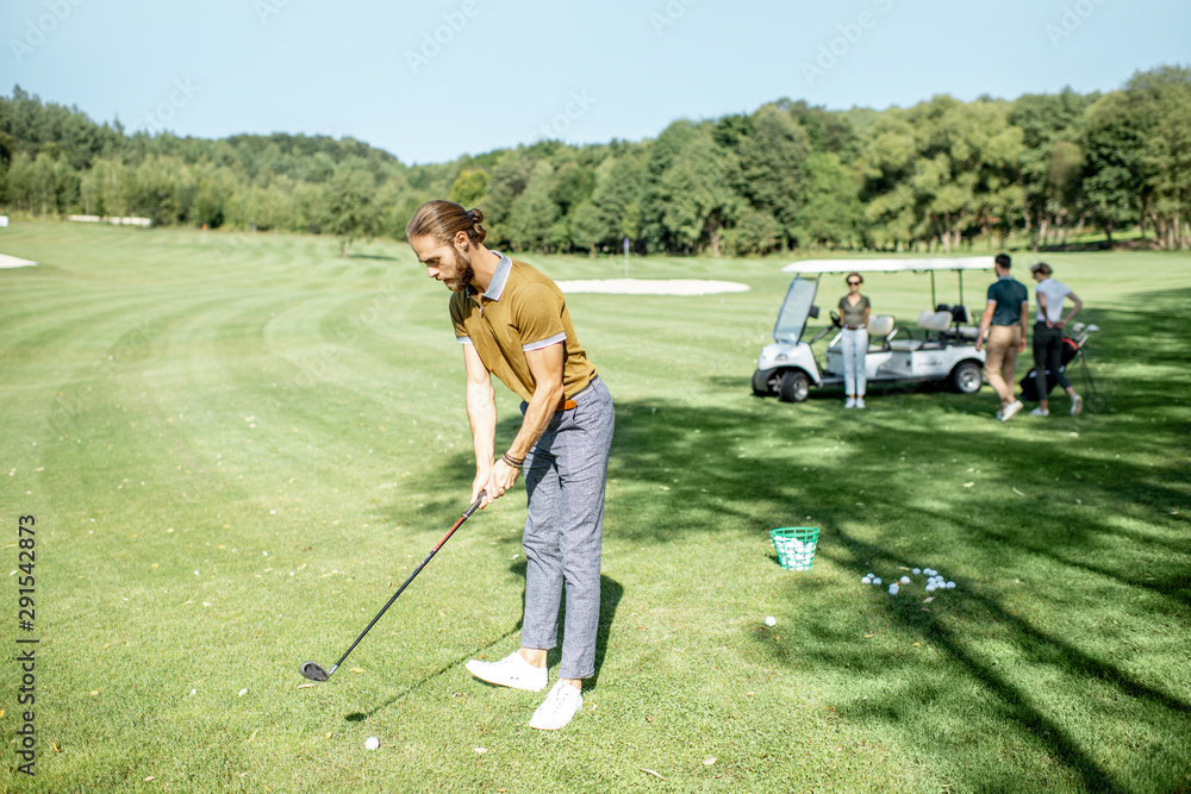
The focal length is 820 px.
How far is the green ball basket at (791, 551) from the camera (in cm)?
541.8
